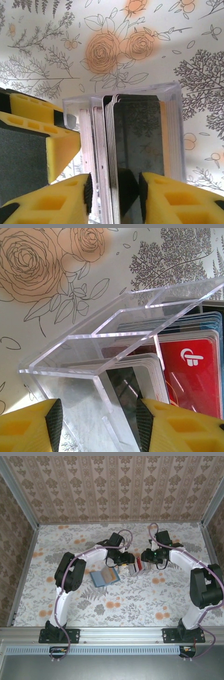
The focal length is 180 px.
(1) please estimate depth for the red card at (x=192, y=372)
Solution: It's roughly 0.092 m from the lens.
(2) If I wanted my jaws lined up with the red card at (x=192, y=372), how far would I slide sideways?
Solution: My estimate is 0.048 m to the right.
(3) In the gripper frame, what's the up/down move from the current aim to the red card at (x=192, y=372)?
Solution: Target offset 0.017 m up.
